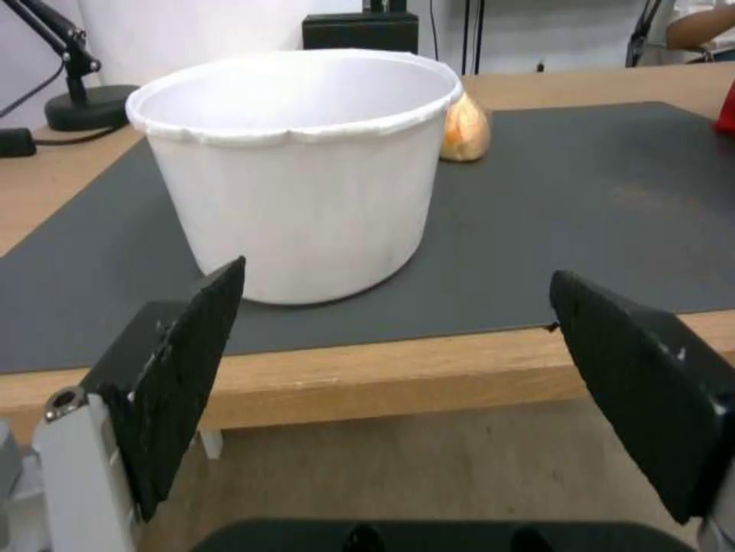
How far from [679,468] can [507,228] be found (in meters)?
0.247

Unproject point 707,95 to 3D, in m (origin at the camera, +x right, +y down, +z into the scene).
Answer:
(0.548, -0.218, 0.594)

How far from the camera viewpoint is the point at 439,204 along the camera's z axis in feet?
1.119

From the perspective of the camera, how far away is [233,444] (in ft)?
3.708

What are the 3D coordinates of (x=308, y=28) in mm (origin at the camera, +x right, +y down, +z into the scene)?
(-97, -306, 613)

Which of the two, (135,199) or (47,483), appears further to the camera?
(135,199)

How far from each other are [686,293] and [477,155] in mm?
213

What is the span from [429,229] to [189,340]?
0.242 meters

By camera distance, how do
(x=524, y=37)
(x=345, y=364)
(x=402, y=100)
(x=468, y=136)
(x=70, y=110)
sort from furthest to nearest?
1. (x=524, y=37)
2. (x=70, y=110)
3. (x=468, y=136)
4. (x=402, y=100)
5. (x=345, y=364)

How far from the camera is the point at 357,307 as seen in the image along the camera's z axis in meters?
0.244

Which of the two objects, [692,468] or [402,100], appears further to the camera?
[402,100]

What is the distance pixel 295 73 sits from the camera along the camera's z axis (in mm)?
359

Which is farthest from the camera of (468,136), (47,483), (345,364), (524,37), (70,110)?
(524,37)

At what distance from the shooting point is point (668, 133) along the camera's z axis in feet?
1.526

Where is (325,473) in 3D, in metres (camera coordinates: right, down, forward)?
(-0.115, 0.413, 1.043)

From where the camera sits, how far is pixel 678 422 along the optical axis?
75 mm

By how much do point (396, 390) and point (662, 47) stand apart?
224.2 centimetres

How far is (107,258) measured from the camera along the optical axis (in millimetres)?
290

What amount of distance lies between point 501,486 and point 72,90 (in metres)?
1.118

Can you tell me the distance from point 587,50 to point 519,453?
2847mm

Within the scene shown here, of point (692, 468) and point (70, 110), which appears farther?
point (70, 110)

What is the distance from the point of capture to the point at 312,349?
0.221 meters

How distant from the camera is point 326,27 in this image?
61.5cm
